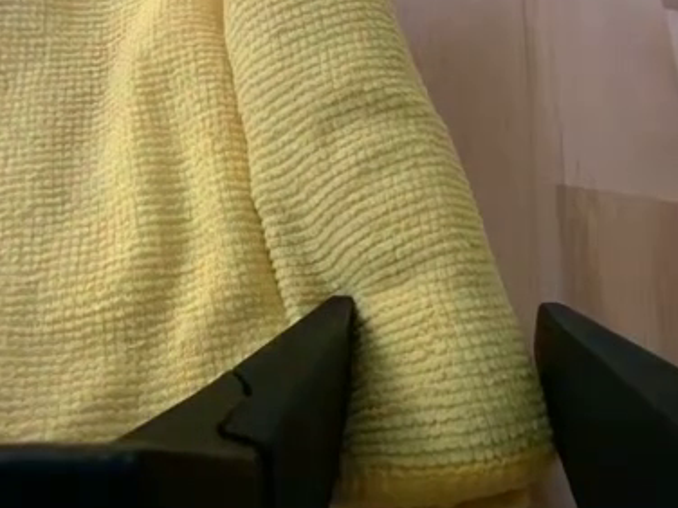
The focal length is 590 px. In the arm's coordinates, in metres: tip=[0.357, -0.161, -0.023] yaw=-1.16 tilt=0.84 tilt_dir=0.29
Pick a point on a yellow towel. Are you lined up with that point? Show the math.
Yellow towel: at (137, 161)
Where the gripper would land if it went straight down: (455, 332)
Offset right in the picture: about -0.068 m
Offset up in the picture: about 0.038 m
Picture right, in the arm's axes = (cos(yaw), sin(yaw)) = (cos(-1.16), sin(-1.16)) = (0.399, -0.917)
Picture up, in the arm's axes = (-sin(yaw), cos(yaw)) = (0.917, 0.399)
Move = offset right * picture right + offset up * picture up = -0.068 * (0.399, -0.917) + 0.038 * (0.917, 0.399) = (0.008, 0.078) m
Target = tip + move = (0.357, -0.161) + (0.008, 0.078) = (0.365, -0.083) m
Distance to move = sqrt(0.008^2 + 0.078^2) = 0.078 m
Lined up (within 0.02 m)? 0.078 >= 0.02, so no
